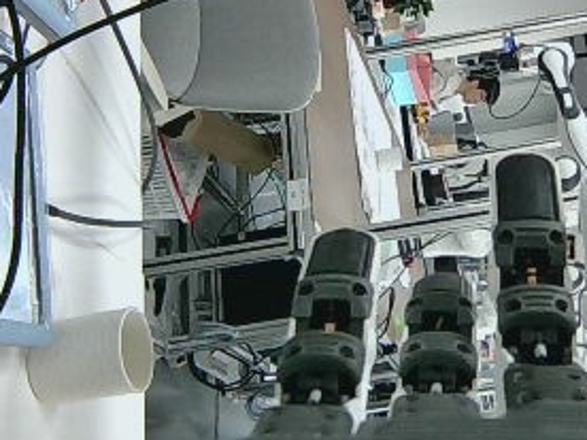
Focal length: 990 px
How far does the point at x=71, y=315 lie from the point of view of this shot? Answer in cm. 108.9 centimeters.
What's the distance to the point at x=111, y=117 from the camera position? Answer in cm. 127.2 centimeters.
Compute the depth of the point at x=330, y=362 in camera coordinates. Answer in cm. 26.8 centimeters.
